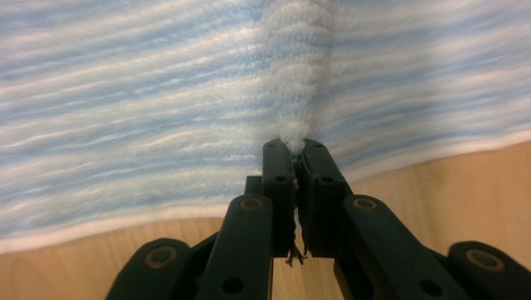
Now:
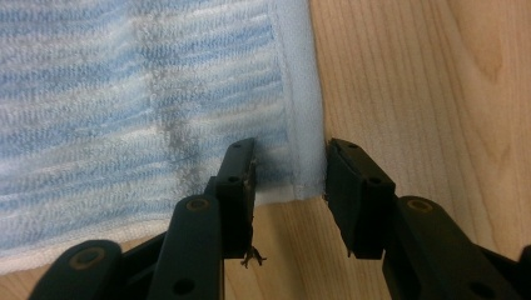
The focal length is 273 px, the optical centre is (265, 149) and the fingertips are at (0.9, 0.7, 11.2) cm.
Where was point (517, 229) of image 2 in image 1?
[450, 232]
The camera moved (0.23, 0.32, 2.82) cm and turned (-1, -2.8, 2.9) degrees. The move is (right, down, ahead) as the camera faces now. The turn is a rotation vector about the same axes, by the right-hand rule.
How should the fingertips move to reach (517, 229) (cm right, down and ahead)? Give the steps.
Match in image 1: (450, 232)
Lens distortion: small
Without the rotation = (450, 232) rotated by (1, 2.8, -2.9) degrees = (473, 220)
Parallax in x = 473 - 517 = -44 px
Pixels from centre = 473 - 265 = 208 px
Depth = (focal length × move right - pixels from centre × move ahead) / parallax = (273 × 0.23 - 208 × 2.82) / (-44) = (62.79 - 586.56) / (-44) = -523.77 / (-44) = 11.9 cm
Right of the camera = (x - centre x) × depth / focal length = (517 - 265) × 11.9 / 273 = 11.0 cm
Down from the camera = (y - centre y) × depth / focal length = (229 - 149) × 11.9 / 273 = 3.5 cm
From the fingertips = (right, down, depth) - fingertips = (11.0, 3.5, 11.9) - (0.9, 0.7, 11.2) = (10.1, 2.8, 0.7) cm
Would closing now pinch that exact spot? no
